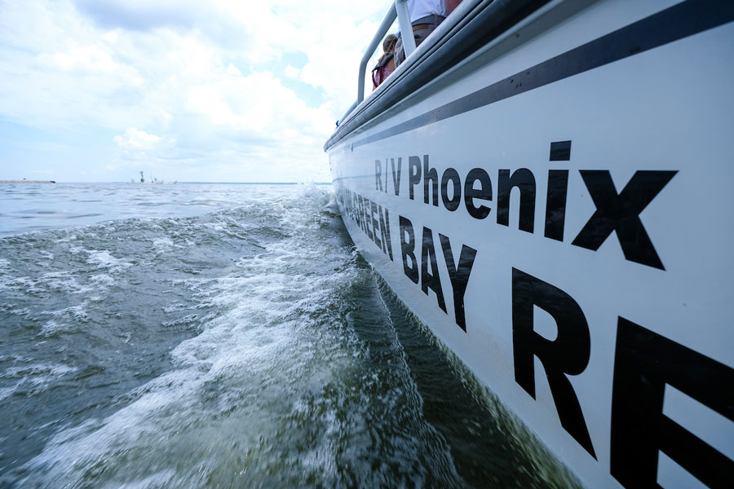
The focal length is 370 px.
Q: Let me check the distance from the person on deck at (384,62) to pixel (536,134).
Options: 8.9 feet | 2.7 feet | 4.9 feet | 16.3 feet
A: 8.9 feet
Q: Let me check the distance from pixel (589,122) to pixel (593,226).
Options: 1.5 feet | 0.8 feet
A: 1.5 feet
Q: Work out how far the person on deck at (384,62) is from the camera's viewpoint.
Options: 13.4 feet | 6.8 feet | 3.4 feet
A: 13.4 feet
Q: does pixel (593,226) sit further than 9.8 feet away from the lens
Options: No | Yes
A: No
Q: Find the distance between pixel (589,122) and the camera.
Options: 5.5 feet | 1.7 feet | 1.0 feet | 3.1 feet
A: 5.5 feet
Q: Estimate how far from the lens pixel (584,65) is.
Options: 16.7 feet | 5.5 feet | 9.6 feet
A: 5.5 feet
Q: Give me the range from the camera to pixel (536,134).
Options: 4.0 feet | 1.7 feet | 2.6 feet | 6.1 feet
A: 6.1 feet
